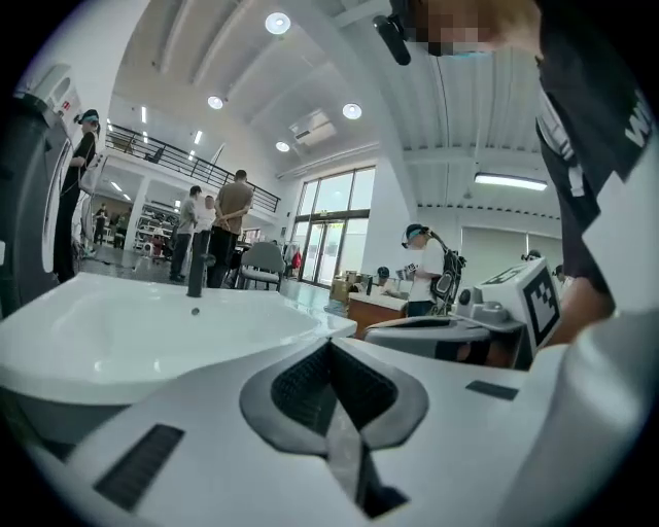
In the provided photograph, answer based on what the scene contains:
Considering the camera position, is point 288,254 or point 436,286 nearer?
point 436,286

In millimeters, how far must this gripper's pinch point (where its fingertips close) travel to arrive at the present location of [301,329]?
259

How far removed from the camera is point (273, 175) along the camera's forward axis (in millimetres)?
6245

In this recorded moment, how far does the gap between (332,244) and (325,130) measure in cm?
388.4

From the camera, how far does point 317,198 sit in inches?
231.13

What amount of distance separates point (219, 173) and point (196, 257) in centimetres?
657.5

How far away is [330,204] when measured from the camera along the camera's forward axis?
5499mm

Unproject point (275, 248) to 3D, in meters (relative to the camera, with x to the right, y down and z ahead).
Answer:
(-0.531, -0.144, 1.534)

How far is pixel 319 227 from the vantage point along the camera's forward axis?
5.586m

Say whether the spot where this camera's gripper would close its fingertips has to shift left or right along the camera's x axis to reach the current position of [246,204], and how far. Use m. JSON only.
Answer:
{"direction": "left", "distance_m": 0.996}

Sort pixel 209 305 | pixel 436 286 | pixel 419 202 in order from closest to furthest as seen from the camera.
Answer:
pixel 209 305 → pixel 436 286 → pixel 419 202

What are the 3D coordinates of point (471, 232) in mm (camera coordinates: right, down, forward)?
(3405, -727, 2871)

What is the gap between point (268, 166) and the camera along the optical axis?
591.6 centimetres

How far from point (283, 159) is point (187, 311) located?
25.203 ft

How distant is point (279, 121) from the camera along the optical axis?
13.732 ft

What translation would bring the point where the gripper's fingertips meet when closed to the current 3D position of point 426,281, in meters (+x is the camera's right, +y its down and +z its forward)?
(0.795, 0.100, 1.016)

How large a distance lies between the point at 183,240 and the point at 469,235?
5671 millimetres

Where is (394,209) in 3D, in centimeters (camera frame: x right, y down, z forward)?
(180.5, -142.9, 384.4)

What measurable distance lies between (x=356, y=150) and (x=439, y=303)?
5.240 metres

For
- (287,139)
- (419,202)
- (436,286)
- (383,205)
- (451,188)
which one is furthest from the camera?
(287,139)

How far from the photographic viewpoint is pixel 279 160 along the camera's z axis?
6119 millimetres

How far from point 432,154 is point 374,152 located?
3.499m

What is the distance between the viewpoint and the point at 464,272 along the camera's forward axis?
2882 millimetres

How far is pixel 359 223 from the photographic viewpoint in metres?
4.779

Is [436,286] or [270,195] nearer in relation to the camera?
[436,286]

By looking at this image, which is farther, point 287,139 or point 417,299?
point 287,139

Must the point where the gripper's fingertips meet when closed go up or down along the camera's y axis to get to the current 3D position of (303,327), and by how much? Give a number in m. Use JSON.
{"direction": "down", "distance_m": 0.102}
